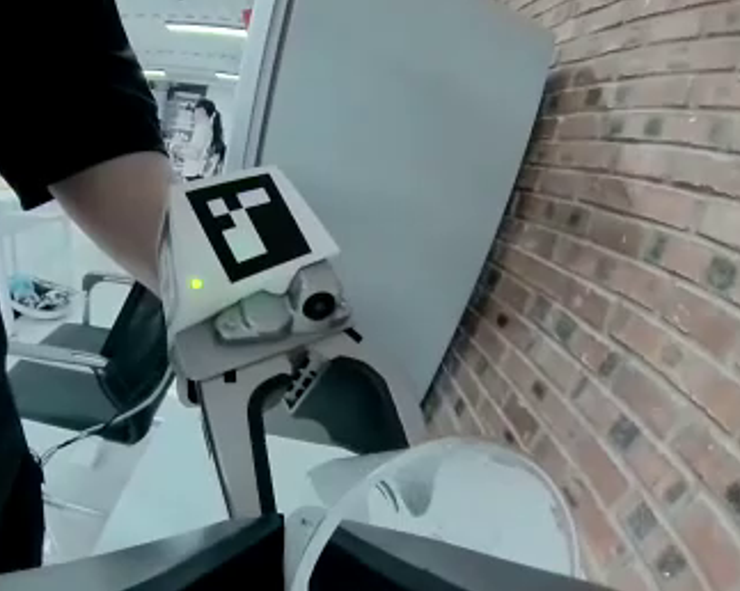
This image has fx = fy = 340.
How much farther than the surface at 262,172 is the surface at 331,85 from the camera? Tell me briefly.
Estimated 39.5 centimetres.
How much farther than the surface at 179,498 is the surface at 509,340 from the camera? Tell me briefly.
Estimated 41.6 centimetres.
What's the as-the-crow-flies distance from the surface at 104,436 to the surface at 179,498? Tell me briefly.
Roughly 50.1 centimetres in a straight line.
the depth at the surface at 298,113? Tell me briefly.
I'd say 57.3 centimetres.
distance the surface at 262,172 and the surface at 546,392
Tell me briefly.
Close to 59.4 centimetres.
